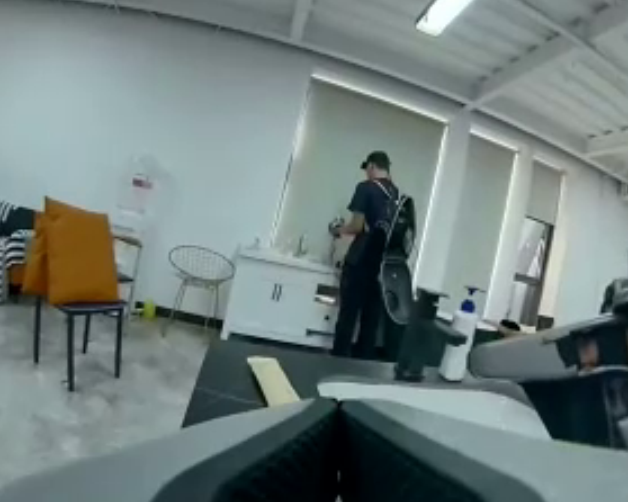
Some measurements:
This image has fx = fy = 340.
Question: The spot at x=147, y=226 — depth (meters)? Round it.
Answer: 2.8 m

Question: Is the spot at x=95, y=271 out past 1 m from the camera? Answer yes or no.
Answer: yes

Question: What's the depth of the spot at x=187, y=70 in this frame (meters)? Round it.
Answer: 2.9 m

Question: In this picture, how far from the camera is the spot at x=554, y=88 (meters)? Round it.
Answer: 2.7 m

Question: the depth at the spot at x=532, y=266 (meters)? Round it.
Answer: 3.8 m

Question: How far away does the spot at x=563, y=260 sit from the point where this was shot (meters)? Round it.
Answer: 3.6 m

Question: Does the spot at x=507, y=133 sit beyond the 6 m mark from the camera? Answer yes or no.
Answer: no

